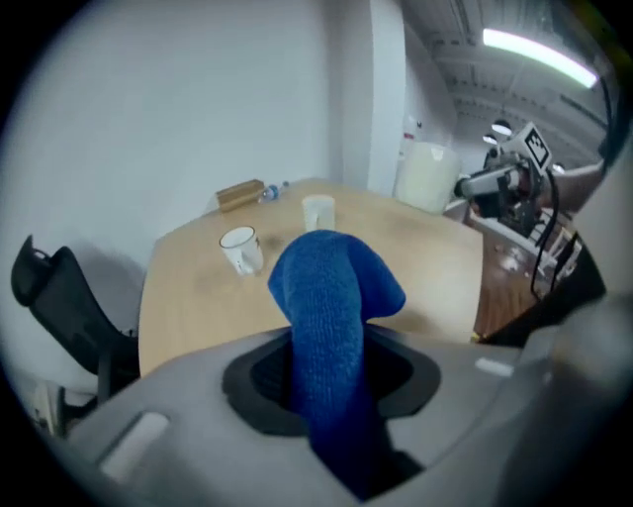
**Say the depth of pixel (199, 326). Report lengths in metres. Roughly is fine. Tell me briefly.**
The camera sees pixel (199, 326) at a depth of 0.22 metres.

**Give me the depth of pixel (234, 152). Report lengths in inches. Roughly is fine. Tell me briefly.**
Seen from the camera, pixel (234, 152) lies at a depth of 23 inches.

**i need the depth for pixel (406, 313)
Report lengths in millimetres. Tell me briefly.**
The z-distance from the camera to pixel (406, 313) is 233 millimetres.

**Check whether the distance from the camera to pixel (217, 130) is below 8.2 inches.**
No.

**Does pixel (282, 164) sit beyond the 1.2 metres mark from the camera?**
No.

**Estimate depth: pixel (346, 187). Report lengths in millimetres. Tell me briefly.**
The distance from the camera to pixel (346, 187) is 754 millimetres.

